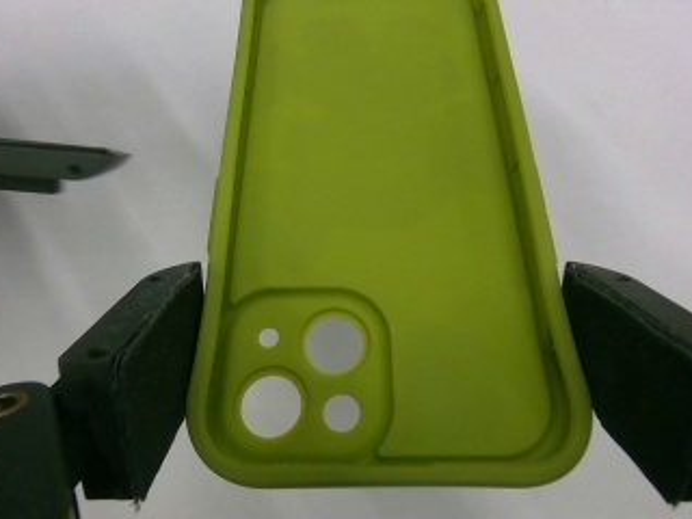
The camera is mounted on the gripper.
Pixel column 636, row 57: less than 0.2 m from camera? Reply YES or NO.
NO.

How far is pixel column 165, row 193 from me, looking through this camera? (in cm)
It's roughly 22 cm from the lens.

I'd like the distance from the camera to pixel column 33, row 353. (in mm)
Around 195 mm.

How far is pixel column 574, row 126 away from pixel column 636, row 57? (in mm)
Around 64 mm, point to point.

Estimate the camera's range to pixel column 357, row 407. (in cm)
Roughly 9 cm.

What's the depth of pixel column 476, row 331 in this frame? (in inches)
It's 4 in away.

